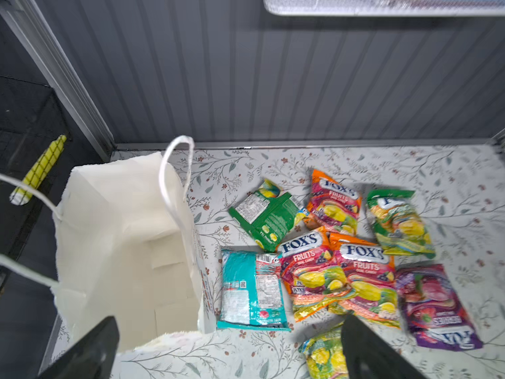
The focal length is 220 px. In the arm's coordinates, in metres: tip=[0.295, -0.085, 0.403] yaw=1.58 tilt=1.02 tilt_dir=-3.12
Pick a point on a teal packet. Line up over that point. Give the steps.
Teal packet: at (252, 288)
Spot straight below the gripper: (229, 346)
Error right in the image ≈ 0.045 m
Error up in the image ≈ 0.089 m
Image right, in the arm's axes = (cos(yaw), sin(yaw)) = (cos(1.58), sin(1.58)) = (-0.009, 1.000)
Image up, in the arm's axes = (-sin(yaw), cos(yaw)) = (-1.000, -0.009)
Move = error right × image right + error up × image up = 0.045 × (-0.009, 1.000) + 0.089 × (-1.000, -0.009) = (-0.089, 0.044) m
New position = tip + move = (0.295, -0.085) + (-0.089, 0.044) = (0.206, -0.041) m
Distance to move = √((-0.089)² + 0.044²) = 0.099 m
Lined up before the move (within 0.02 m)? 0.099 ≥ 0.02, so no
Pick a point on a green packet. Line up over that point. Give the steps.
Green packet: at (269, 211)
Spot straight below the gripper: (229, 346)
Error right in the image ≈ 0.095 m
Error up in the image ≈ 0.248 m
Image right, in the arm's axes = (cos(yaw), sin(yaw)) = (cos(1.58), sin(1.58)) = (-0.009, 1.000)
Image up, in the arm's axes = (-sin(yaw), cos(yaw)) = (-1.000, -0.009)
Move = error right × image right + error up × image up = 0.095 × (-0.009, 1.000) + 0.248 × (-1.000, -0.009) = (-0.249, 0.093) m
New position = tip + move = (0.295, -0.085) + (-0.249, 0.093) = (0.046, 0.008) m
Distance to move = √((-0.249)² + 0.093²) = 0.266 m
Lined up before the move (within 0.02 m)? 0.266 ≥ 0.02, so no
